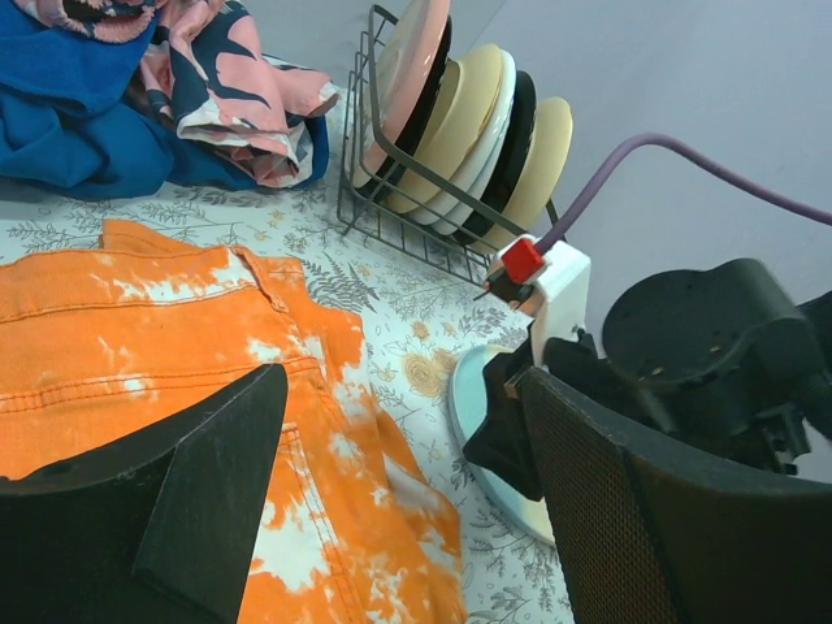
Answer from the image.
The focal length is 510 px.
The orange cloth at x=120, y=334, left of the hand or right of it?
left
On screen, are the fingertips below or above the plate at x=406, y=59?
below
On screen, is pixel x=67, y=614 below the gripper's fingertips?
yes
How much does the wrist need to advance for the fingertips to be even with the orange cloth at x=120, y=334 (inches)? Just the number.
3.1
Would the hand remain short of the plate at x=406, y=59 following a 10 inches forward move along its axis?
yes
